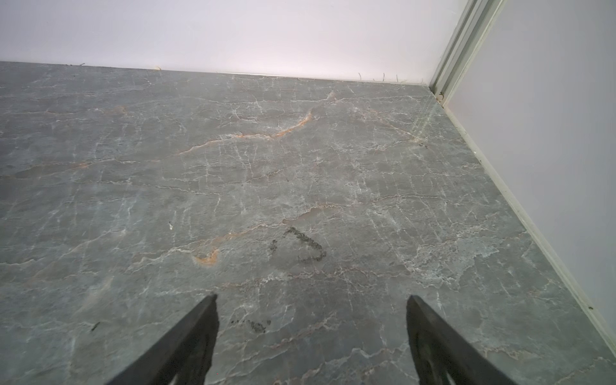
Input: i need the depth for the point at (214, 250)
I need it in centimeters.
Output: 18.1 cm
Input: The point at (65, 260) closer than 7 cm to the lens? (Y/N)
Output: N
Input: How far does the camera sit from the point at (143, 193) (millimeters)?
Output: 210 mm
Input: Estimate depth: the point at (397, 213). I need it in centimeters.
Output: 21.6 cm
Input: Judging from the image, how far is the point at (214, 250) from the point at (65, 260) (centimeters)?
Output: 11.3 cm
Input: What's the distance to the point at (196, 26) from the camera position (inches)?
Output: 13.4 in
